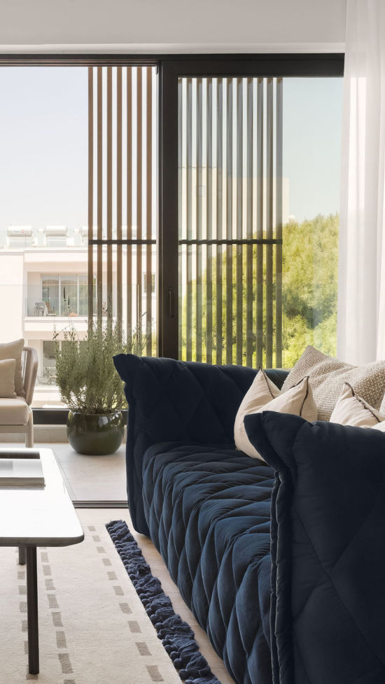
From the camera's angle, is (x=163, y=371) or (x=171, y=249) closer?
(x=163, y=371)

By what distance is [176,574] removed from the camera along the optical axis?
208 cm

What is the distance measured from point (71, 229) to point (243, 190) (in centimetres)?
220

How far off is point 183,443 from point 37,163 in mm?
5694

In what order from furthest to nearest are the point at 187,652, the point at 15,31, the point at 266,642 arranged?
the point at 15,31, the point at 187,652, the point at 266,642

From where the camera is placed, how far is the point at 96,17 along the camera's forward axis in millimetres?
3865

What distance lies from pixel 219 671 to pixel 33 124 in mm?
6813

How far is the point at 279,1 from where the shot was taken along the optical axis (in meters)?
3.90

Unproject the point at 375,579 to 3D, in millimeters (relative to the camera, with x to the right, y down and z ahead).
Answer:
(304, 395, 1012)

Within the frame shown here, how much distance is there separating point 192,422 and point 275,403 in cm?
63

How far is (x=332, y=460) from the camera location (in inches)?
40.9

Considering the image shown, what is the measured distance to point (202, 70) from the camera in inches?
159

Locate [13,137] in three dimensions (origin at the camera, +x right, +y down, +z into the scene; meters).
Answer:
(-2.15, -2.46, 7.30)

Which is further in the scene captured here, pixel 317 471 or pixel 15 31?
pixel 15 31

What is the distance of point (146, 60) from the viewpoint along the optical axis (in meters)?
4.05

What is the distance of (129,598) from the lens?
2160 mm

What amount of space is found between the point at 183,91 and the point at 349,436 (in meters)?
3.56

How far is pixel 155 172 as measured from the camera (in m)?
4.73

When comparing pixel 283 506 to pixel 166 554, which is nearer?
pixel 283 506

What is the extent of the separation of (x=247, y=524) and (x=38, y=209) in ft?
20.4

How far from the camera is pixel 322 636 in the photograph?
1.02m

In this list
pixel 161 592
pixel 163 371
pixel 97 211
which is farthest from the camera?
pixel 97 211

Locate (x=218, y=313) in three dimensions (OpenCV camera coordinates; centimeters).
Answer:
(17, -19, 411)
